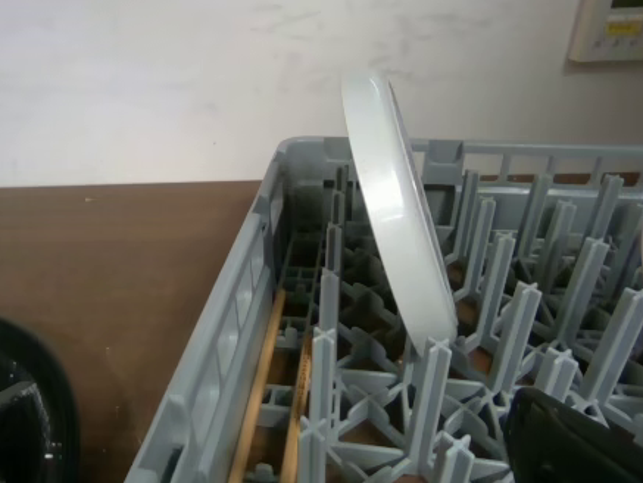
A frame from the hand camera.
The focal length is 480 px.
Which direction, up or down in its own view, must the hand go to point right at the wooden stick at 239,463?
Down.
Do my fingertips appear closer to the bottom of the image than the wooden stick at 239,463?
No.
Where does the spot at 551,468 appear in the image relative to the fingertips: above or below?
Below.
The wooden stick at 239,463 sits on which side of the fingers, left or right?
Left.
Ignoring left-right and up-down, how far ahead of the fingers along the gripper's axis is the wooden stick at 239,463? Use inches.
4.1 inches.
